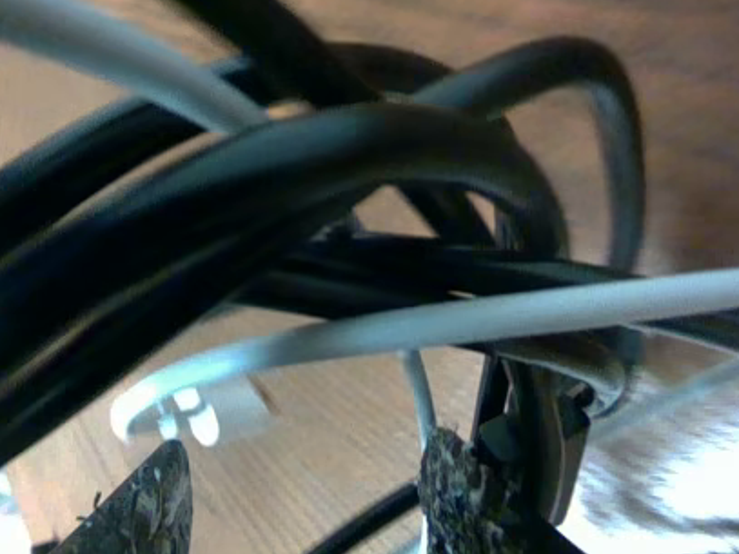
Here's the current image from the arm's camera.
Q1. Is it pixel (458, 542) or pixel (627, 440) that's farther from the camera?
A1. pixel (627, 440)

Q2. How far off is pixel (253, 431) from whoever took this picture? In centimetres, please. A rough figure will do. Digits only.
A2. 25

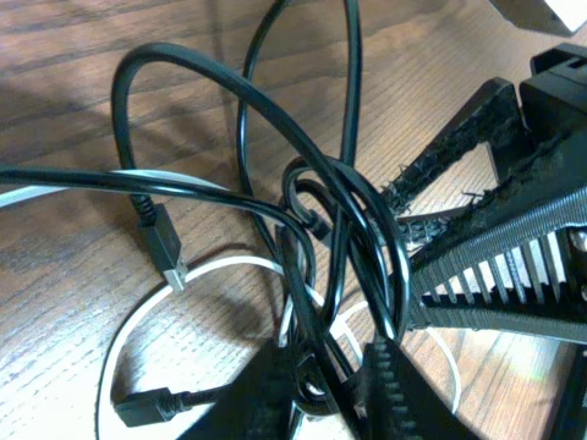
Q3. Is it pixel (173, 198) or pixel (53, 95) that's farther from the camera?
A3. pixel (173, 198)

Q4. How far off is pixel (497, 150) from whoever took this picture? In centimetres, please. A rough figure will do. Digits only.
A4. 14

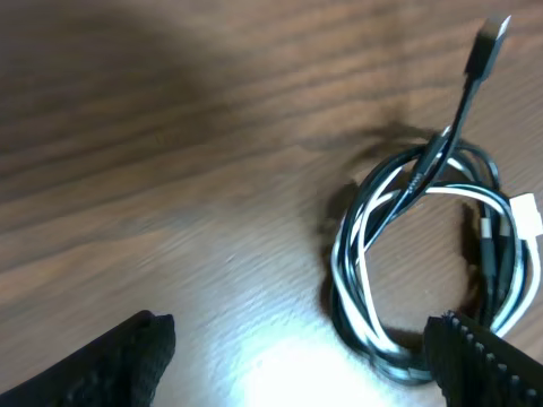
Q5. Is it pixel (395, 258) or pixel (121, 93) that's farther from the camera?
A5. pixel (395, 258)

Q6. How far off is pixel (376, 207) from whoever took this picture? In centimetres, please. A rough figure will do. Digits only.
A6. 18

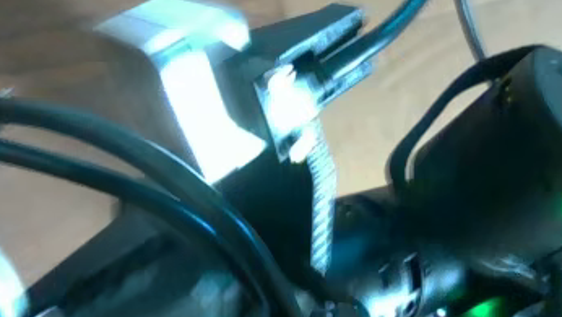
Q7. Is it pixel (554, 28) or pixel (67, 202) that's farther from the camera?
A7. pixel (554, 28)

Q8. How far off is pixel (530, 77) from whoever took this picture? In centimetres, please. A rough figure will do. Digits only.
A8. 15

